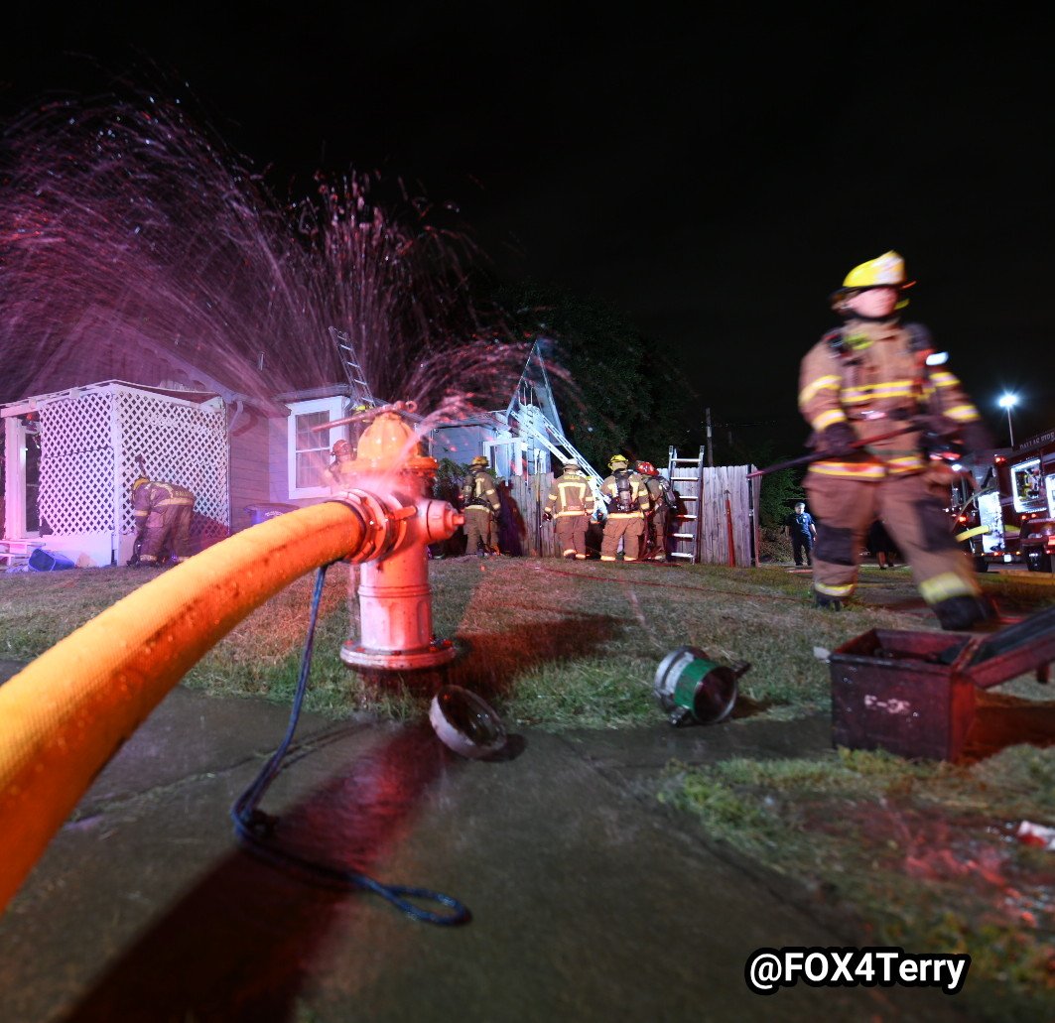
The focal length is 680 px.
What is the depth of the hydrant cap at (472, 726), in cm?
275.8
